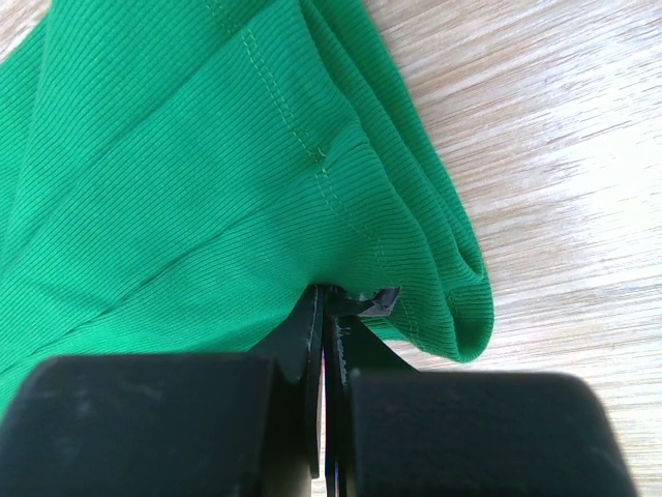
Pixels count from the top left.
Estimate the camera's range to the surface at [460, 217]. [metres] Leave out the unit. 0.123
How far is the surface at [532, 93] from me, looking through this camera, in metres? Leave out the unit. 0.108
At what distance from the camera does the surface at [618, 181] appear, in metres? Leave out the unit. 0.111
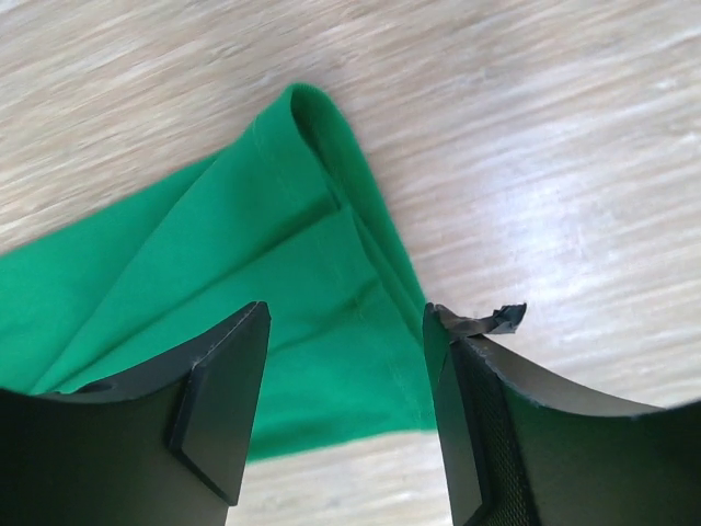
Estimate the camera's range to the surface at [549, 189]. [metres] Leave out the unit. 0.181
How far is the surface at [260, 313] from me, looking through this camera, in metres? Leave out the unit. 0.132
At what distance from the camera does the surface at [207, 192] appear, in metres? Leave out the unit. 0.183
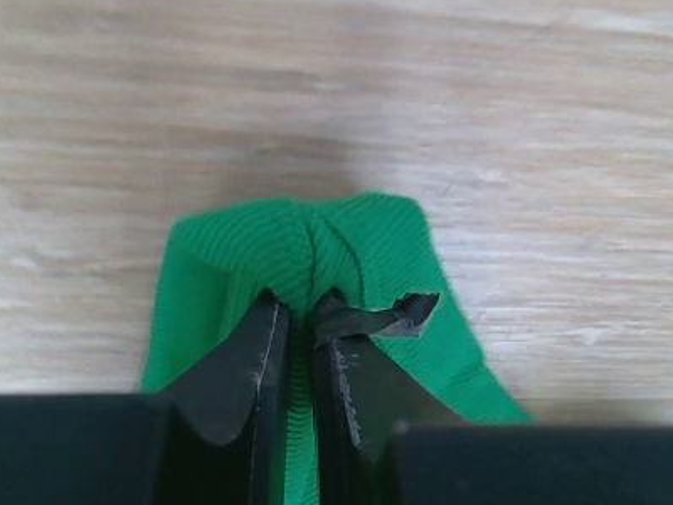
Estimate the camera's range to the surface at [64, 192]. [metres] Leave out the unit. 0.164
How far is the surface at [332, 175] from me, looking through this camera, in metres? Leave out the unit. 0.175
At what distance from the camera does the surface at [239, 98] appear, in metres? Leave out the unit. 0.166
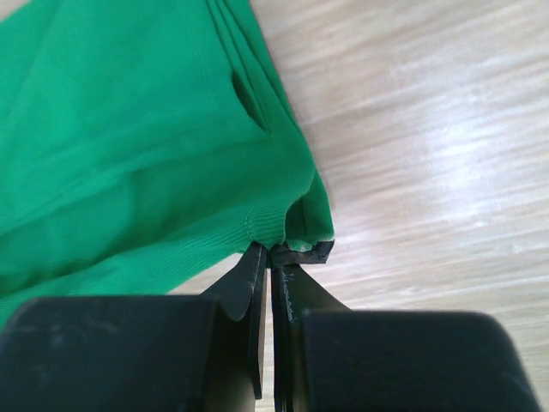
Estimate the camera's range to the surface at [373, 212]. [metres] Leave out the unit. 0.209
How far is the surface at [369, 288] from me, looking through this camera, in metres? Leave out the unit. 0.227
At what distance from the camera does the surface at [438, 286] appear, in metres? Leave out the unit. 0.216
